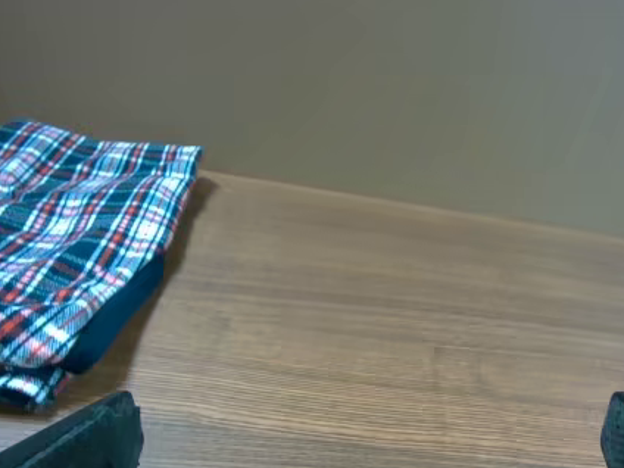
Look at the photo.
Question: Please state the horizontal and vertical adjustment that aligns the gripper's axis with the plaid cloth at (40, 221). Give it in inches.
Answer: Left by 11.2 in / down by 3.3 in.

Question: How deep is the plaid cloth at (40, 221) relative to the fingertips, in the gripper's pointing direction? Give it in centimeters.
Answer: 29.7 cm.

